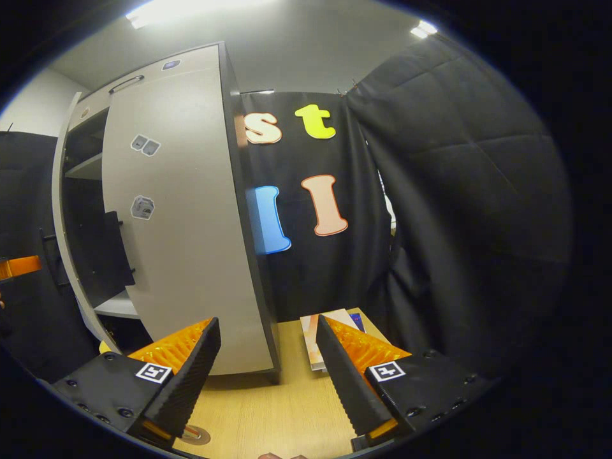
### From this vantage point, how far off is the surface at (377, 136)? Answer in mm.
around 835 mm

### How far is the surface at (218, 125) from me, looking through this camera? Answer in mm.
around 279 mm

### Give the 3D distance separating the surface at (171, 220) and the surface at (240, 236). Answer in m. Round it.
around 0.12 m

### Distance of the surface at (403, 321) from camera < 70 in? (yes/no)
yes

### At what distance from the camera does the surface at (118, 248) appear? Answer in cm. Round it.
around 23 cm

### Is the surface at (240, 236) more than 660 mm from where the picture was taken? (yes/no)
no

